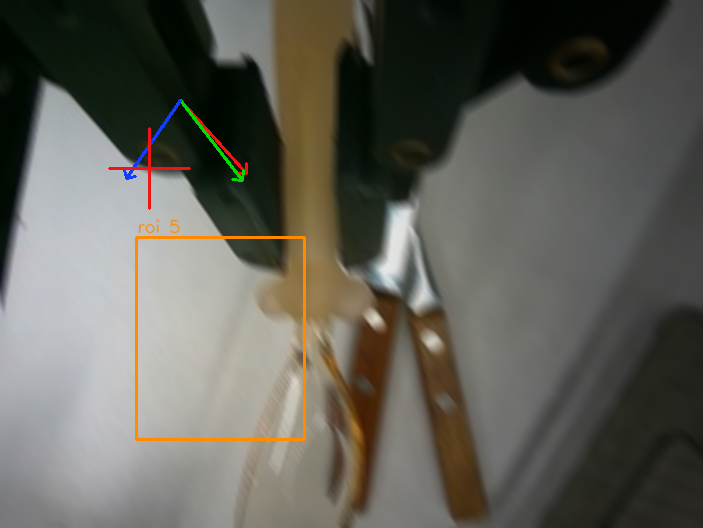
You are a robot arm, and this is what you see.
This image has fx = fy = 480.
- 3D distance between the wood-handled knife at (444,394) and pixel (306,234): 0.108 metres
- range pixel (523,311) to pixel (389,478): 0.092 metres
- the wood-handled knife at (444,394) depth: 0.177 metres
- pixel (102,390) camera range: 0.198 metres
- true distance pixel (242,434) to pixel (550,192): 0.155 metres
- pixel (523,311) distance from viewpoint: 0.178 metres
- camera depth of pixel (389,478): 0.204 metres
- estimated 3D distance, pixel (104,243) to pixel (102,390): 0.065 metres
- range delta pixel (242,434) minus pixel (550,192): 0.036 metres
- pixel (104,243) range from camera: 0.178 metres
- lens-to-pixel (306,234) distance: 0.096 metres
